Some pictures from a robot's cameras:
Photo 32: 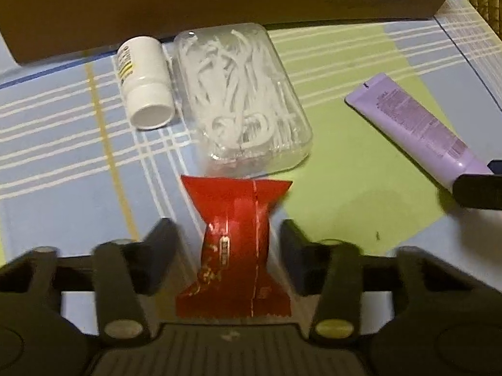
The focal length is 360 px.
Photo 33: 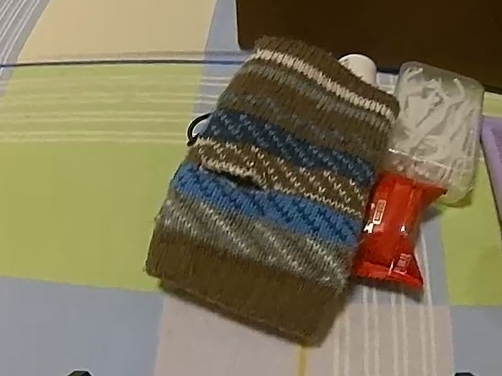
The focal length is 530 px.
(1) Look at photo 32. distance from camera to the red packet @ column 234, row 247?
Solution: 13.9 cm
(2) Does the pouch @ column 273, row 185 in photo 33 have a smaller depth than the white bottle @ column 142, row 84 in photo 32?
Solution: no
